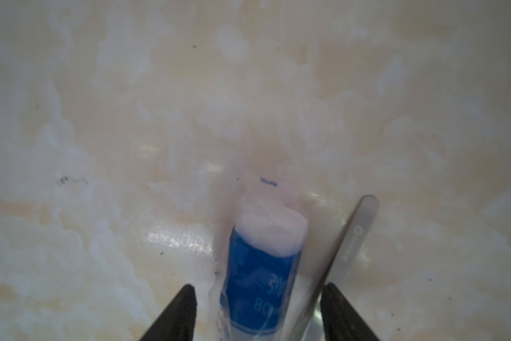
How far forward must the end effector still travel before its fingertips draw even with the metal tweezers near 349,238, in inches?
That'd be 0.9 inches.
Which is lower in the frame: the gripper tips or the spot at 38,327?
The spot at 38,327 is lower in the frame.
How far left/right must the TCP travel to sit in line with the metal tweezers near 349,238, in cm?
Around 5.0 centimeters to the right.
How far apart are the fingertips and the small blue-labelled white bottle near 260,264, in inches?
That's about 0.8 inches.
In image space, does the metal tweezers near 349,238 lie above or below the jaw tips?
In the frame, the metal tweezers near 349,238 is above the jaw tips.
